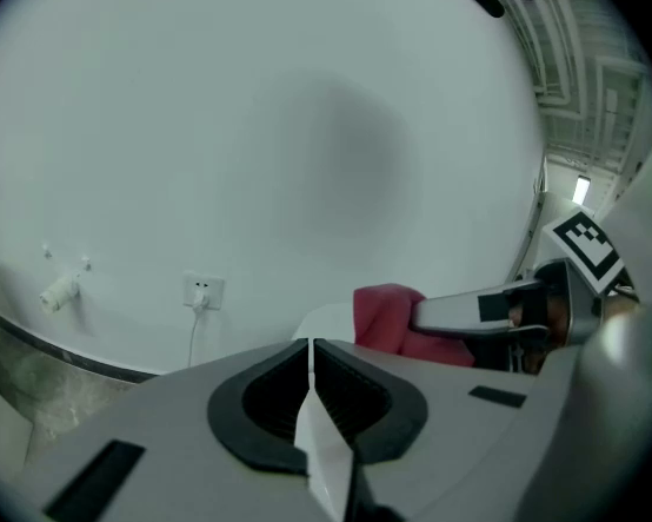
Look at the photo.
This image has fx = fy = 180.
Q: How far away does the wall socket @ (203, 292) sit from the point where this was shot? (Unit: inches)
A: 12.4 inches.
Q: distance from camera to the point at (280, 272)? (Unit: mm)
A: 379 millimetres.
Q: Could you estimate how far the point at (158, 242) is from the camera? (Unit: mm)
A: 246 millimetres.
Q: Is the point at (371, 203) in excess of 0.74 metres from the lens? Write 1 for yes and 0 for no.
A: 0
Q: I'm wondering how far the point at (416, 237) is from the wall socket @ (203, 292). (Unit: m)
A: 0.578 metres.
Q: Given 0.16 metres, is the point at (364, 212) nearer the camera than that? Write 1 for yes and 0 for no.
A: 0
